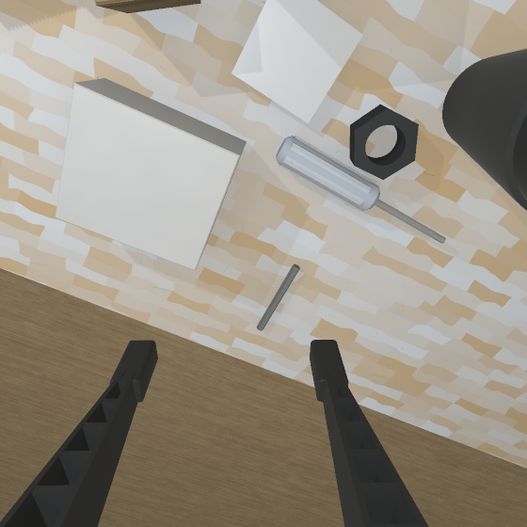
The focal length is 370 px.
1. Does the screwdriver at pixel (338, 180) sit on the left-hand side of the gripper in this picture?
No
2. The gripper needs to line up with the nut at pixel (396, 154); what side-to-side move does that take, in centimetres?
Right: 10.2 centimetres
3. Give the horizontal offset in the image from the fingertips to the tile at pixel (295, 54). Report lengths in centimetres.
Right: 3.4 centimetres
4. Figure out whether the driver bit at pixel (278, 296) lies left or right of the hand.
Right
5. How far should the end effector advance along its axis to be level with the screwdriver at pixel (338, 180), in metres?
0.121 metres
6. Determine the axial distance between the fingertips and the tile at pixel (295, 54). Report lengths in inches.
5.1 inches
